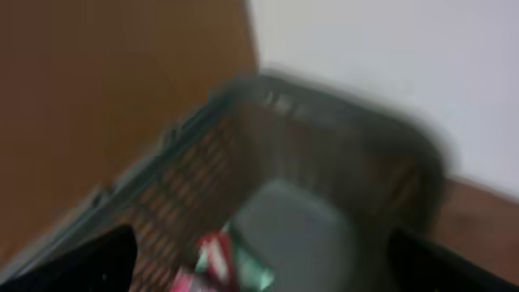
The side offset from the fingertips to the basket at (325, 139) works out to 9 cm to the right.
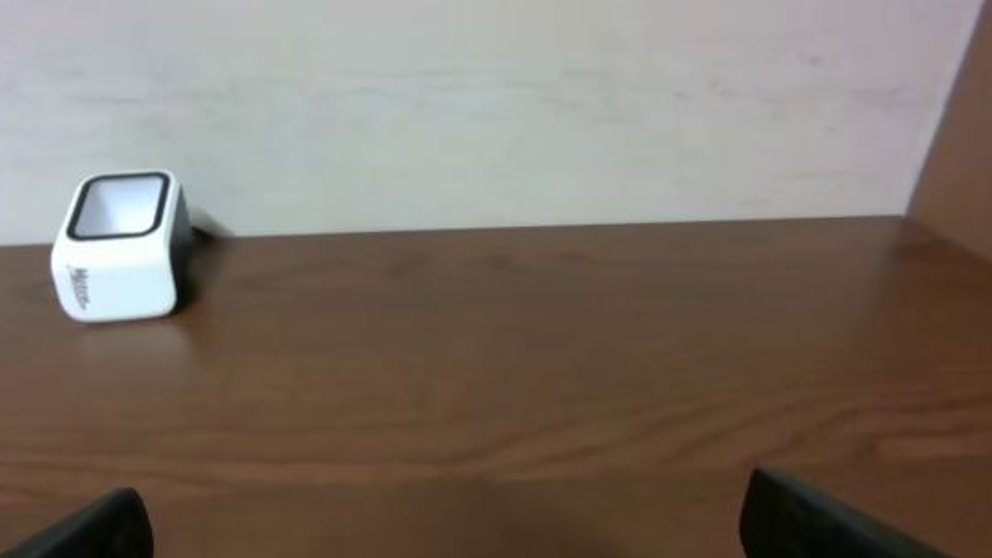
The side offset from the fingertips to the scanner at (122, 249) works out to 24 cm to the left.
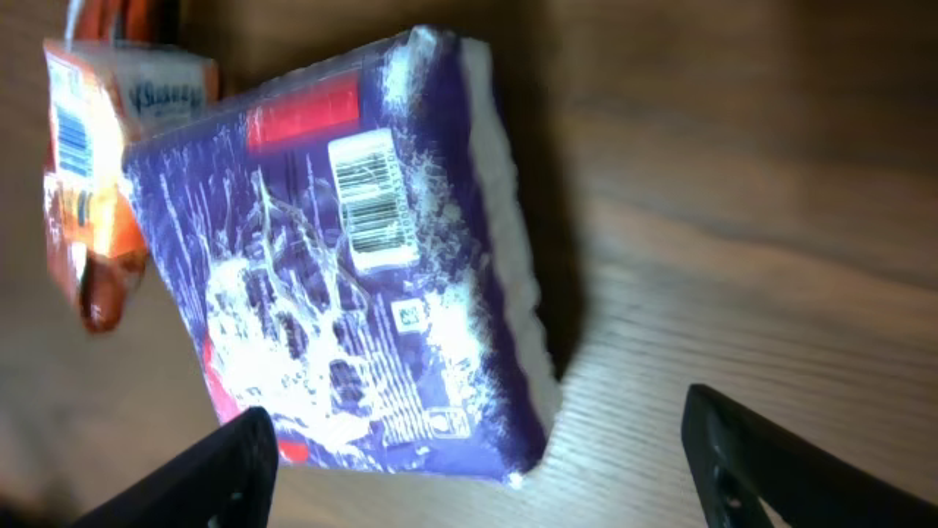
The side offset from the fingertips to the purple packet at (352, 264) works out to 3 cm to the left.
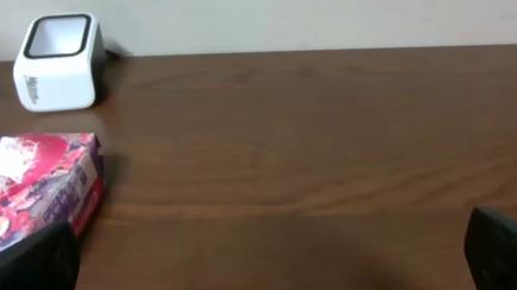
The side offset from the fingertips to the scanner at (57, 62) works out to 24 cm to the left.
